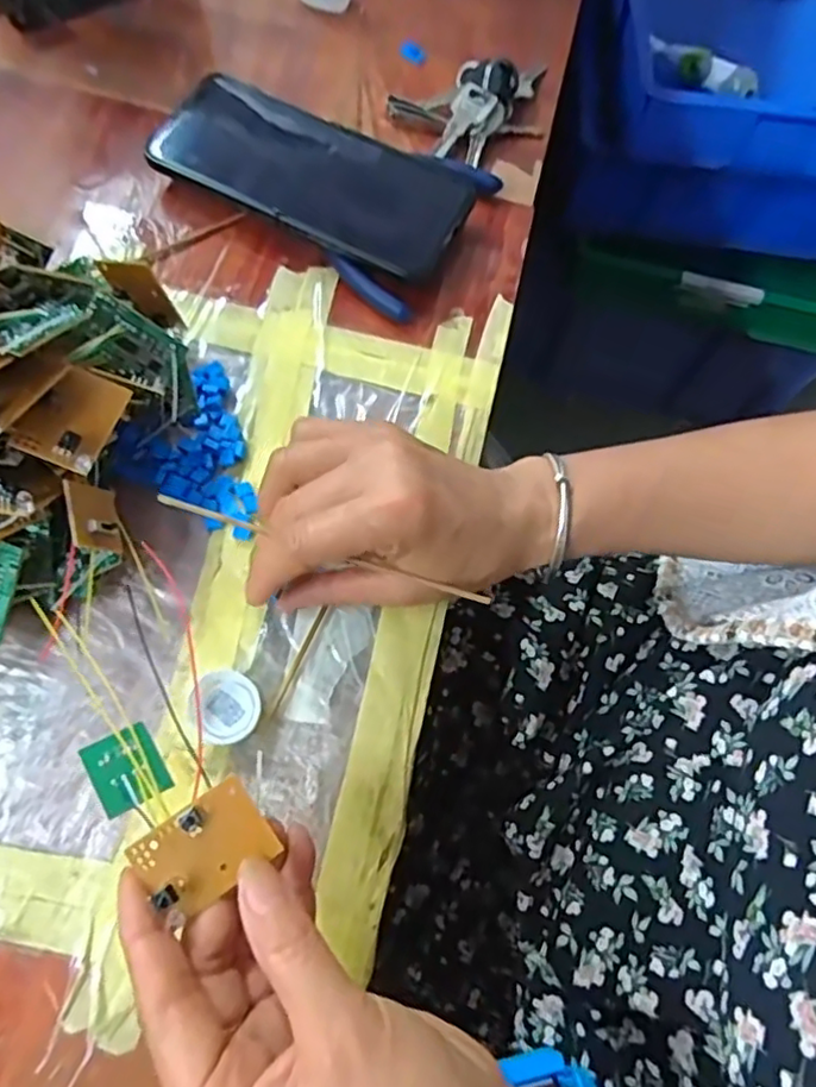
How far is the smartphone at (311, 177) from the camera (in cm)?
39.4
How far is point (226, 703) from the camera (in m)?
0.302
